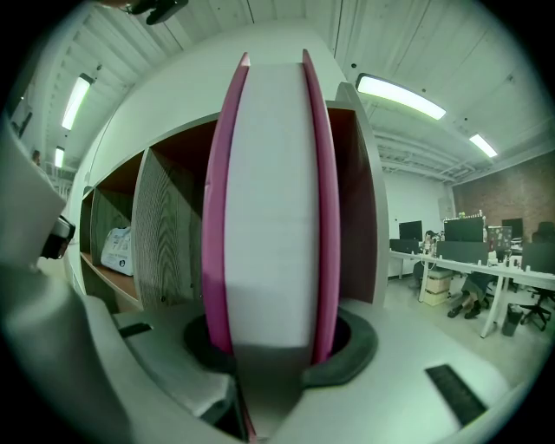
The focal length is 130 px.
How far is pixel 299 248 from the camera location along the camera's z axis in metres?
0.05

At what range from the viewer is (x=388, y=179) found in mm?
2440

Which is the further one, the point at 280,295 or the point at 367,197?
the point at 367,197

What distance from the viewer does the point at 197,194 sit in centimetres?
22.4

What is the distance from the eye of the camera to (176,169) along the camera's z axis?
0.17 meters

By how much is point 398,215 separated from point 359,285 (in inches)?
134.35

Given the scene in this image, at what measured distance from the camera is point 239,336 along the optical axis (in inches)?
1.91

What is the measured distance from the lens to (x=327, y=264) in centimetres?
5.0

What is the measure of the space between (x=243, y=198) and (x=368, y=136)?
0.11 meters

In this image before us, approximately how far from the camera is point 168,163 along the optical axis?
15.0 centimetres

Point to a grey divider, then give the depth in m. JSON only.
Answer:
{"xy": [166, 235], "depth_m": 0.155}

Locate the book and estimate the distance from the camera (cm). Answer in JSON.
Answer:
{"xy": [270, 200], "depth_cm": 5.4}

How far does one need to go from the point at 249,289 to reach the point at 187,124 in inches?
6.73

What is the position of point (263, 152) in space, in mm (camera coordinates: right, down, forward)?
(-7, -33, 56)

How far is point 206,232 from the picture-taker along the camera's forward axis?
50 millimetres

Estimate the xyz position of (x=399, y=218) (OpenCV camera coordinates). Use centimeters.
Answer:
(266.9, -9.6, 230.1)

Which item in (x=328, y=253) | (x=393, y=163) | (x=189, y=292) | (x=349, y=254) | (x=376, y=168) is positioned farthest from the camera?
(x=393, y=163)

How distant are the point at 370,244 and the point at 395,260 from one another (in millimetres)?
3342

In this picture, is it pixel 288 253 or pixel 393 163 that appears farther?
pixel 393 163
